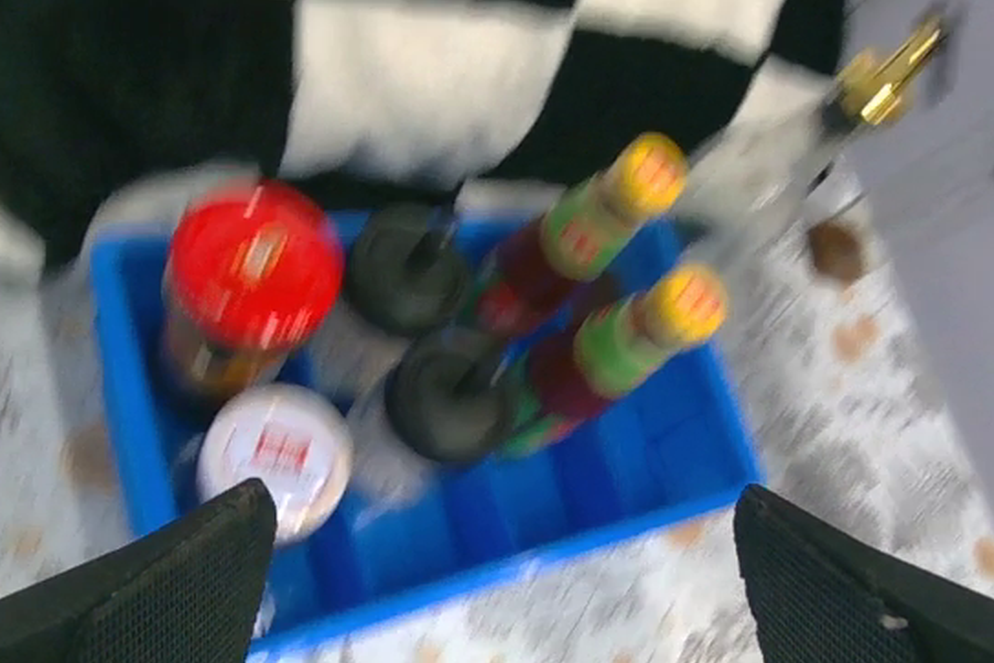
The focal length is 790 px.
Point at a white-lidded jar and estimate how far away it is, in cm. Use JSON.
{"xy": [279, 442], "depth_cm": 33.1}
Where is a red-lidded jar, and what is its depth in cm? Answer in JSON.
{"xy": [253, 273], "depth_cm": 30.5}
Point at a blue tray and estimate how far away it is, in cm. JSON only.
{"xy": [658, 462], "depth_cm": 55.2}
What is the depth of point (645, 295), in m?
0.354
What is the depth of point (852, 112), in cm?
35.0
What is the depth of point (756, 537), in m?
0.137
